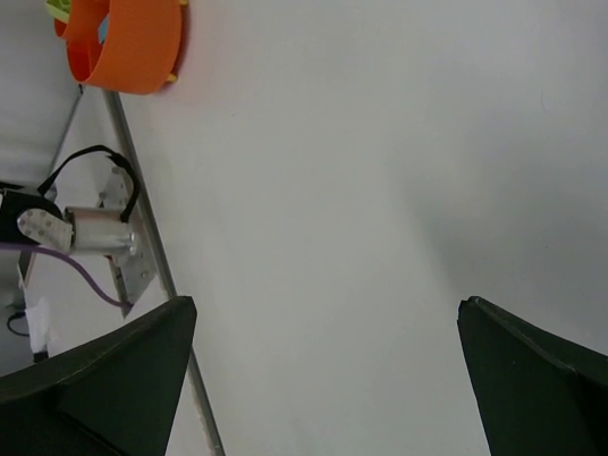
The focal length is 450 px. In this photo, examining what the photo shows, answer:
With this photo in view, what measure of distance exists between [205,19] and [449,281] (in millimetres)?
415

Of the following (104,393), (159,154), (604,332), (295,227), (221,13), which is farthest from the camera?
(159,154)

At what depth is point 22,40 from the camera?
0.745 meters

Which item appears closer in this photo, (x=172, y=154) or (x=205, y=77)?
(x=205, y=77)

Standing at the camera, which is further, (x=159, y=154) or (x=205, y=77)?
(x=159, y=154)

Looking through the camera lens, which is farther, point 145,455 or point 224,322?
point 224,322

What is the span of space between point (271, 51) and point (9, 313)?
124.5cm

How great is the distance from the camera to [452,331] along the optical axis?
0.286 metres

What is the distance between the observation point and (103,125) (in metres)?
0.727

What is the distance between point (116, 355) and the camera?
9.7cm

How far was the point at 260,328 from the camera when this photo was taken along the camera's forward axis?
17.15 inches

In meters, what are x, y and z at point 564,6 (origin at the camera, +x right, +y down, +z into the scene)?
(0.145, -0.124, 0.241)

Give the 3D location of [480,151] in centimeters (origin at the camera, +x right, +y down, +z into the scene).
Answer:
(11.1, -4.8, 27.6)

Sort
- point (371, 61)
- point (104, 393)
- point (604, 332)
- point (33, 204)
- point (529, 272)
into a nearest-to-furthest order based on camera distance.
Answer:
point (104, 393) < point (604, 332) < point (529, 272) < point (371, 61) < point (33, 204)

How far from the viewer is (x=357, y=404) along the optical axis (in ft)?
1.128

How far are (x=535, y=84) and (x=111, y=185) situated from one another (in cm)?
59.6

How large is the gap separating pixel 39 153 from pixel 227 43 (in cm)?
64.1

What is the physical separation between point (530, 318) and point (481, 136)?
4.52 inches

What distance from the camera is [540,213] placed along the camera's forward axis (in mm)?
248

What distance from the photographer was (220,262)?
1.606 ft

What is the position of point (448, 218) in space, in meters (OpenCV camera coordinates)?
(0.096, -0.006, 0.291)

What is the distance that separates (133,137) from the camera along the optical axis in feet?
2.173

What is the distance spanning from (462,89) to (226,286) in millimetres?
310
